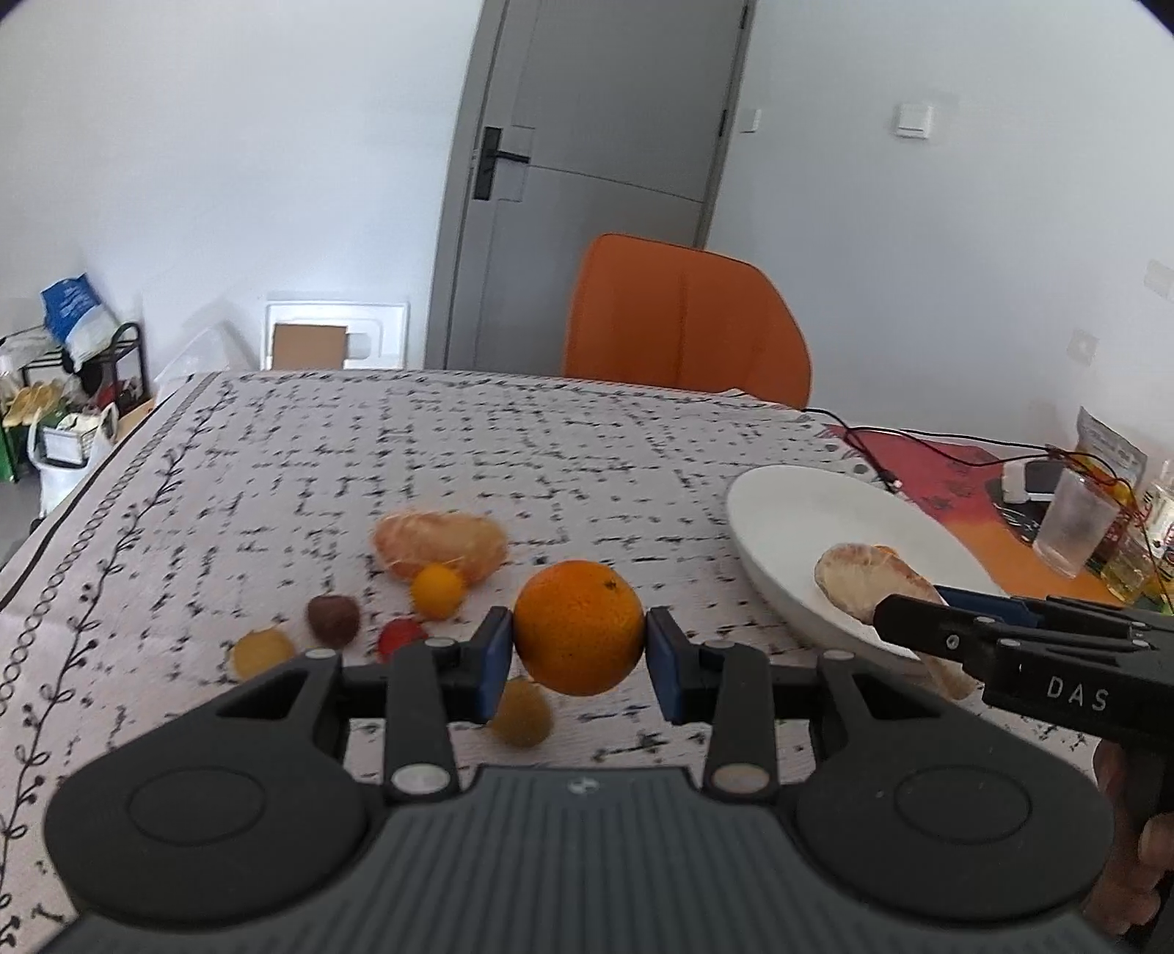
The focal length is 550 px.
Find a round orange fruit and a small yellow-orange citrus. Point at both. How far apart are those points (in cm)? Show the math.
Round orange fruit: at (578, 628), depth ≈ 13.6 cm
Small yellow-orange citrus: at (437, 591), depth ≈ 23.8 cm
Offset across the image ≈ 6.5 cm
Depth offset = 23.8 - 13.6 = 10.2 cm
Straight-line distance = √(offset across the image² + depth offset²) = √(6.5² + 10.2²) = 12.1 cm
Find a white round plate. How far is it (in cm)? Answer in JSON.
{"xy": [793, 514], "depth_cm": 36.4}
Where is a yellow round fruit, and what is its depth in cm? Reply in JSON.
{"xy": [261, 652], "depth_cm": 17.9}
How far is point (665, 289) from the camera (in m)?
0.835
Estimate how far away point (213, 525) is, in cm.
25.6
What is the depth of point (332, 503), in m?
0.300
